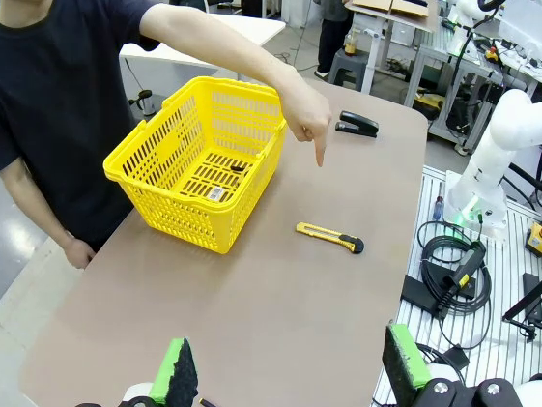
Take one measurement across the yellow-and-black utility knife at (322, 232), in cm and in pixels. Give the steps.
Real span ≈ 14.2 cm
Edges: (298, 223), (362, 248)
Span in pixels = √((362 − 298)² + (248 − 223)²) = 69 px
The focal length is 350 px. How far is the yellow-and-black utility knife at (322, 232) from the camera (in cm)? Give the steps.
Distance = focal length × real span / span in pixels = 350 × 14.2 / 69 = 72.0 cm
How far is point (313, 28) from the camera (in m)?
3.760
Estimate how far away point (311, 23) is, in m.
3.831
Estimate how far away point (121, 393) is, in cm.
50.9
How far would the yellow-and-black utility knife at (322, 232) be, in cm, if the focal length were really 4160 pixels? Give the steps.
Distance = focal length × real span / span in pixels = 4160 × 14.2 / 69 = 856.1 cm
